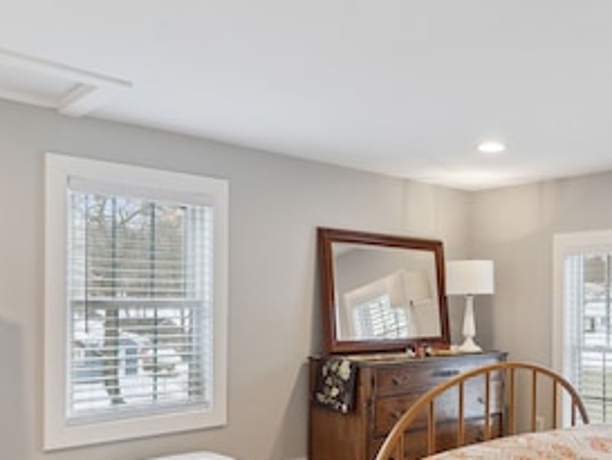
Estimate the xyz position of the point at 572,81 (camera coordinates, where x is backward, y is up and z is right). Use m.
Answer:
(-2.68, 0.63, 1.15)

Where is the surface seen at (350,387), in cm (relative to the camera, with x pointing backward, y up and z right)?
(-386, -97, 29)

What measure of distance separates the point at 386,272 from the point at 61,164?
2.18 m

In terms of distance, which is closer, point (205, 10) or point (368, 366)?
point (205, 10)

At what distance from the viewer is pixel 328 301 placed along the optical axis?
4302mm

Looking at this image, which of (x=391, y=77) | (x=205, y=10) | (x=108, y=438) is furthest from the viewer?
(x=108, y=438)

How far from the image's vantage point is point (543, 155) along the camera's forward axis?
13.0 ft

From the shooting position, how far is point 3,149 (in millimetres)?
3419

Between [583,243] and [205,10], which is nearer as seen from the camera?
[205,10]

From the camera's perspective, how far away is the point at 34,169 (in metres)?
3.48

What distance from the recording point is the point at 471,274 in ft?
15.2

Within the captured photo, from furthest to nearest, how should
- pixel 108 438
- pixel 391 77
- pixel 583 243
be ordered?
1. pixel 583 243
2. pixel 108 438
3. pixel 391 77

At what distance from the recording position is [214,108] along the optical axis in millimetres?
3404

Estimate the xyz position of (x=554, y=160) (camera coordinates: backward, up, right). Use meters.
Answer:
(-4.06, 0.46, 1.64)

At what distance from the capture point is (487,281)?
15.2ft

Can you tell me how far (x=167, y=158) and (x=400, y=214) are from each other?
1771 mm

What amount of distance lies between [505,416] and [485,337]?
783 mm

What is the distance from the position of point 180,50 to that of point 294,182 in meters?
1.72

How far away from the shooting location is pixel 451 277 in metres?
4.73

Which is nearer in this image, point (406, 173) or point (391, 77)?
point (391, 77)

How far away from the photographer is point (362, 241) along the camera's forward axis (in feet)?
14.9

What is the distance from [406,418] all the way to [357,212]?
2250 millimetres

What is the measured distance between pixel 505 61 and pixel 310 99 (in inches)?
38.5
